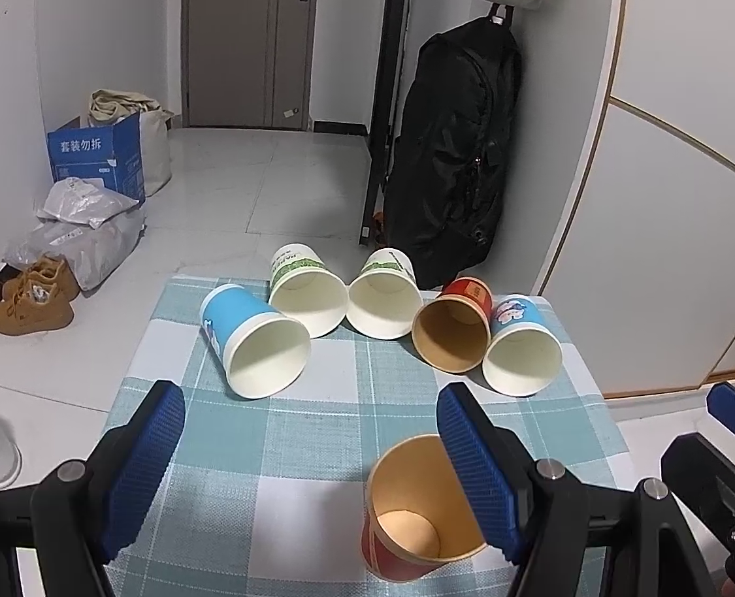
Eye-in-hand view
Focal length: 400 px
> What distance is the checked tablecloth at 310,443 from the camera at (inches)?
11.0 in
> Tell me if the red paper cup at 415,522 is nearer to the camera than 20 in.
yes
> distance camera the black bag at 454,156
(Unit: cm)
57.0 cm
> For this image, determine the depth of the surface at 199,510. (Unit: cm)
21.7 cm
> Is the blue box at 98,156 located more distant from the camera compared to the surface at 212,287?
yes
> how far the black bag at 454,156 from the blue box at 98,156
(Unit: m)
1.152 m
